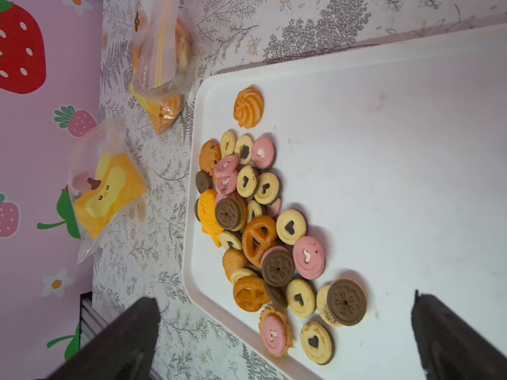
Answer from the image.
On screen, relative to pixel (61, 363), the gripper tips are higher.
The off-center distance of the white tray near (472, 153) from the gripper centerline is 11.9 cm to the right.
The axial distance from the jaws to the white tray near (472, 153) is 9.4 cm.
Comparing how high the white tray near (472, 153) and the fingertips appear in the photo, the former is higher.
